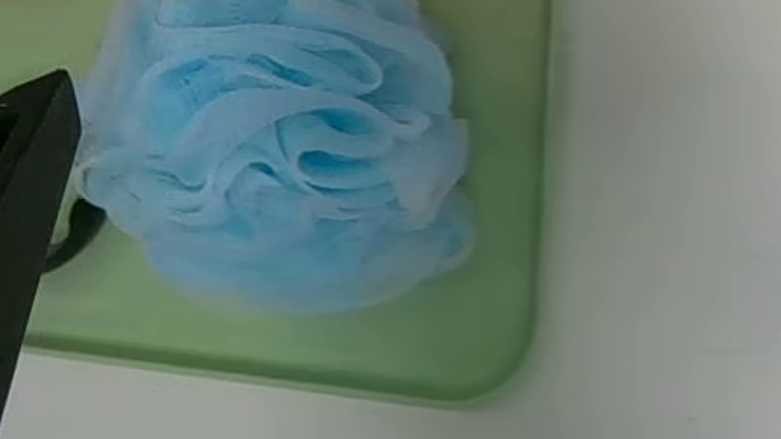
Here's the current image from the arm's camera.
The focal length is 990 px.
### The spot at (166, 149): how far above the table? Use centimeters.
10.5 centimeters

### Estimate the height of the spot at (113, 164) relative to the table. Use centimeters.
9.4 centimeters

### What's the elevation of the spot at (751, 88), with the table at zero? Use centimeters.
0.0 centimeters

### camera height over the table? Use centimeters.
36.5 centimeters

